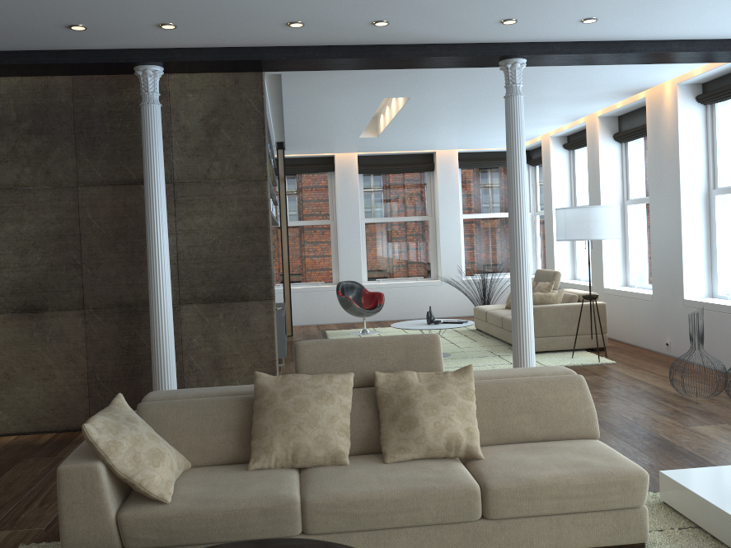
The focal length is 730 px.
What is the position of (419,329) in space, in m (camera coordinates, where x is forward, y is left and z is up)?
(8.48, -0.62, -0.64)

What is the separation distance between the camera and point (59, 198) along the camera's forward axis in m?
5.93

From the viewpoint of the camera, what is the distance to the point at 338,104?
26.7ft

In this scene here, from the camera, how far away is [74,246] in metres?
5.96

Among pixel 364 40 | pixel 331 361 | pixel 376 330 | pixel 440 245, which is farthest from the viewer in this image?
pixel 440 245

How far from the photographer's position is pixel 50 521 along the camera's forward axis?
4.04m

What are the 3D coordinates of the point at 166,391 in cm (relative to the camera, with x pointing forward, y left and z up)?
(393, 106, -63)

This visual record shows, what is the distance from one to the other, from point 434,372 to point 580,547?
42.1 inches

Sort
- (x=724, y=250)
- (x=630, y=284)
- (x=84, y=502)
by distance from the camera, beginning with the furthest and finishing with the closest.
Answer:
(x=630, y=284), (x=724, y=250), (x=84, y=502)

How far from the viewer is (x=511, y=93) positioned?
5991 millimetres

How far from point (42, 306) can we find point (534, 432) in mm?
4157

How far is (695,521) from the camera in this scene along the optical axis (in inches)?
139

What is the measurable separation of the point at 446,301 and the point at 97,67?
8611mm

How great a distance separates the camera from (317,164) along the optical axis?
515 inches

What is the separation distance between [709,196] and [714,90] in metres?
1.13

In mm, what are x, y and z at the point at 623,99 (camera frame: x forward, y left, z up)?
(8603, -3052, 2067)

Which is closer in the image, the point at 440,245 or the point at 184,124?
the point at 184,124

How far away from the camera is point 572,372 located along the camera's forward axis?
4.04 metres

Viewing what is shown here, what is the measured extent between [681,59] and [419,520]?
4.89 m

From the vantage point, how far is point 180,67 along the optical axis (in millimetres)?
5767

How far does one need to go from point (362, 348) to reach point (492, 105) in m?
5.57

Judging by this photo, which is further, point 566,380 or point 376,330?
point 376,330
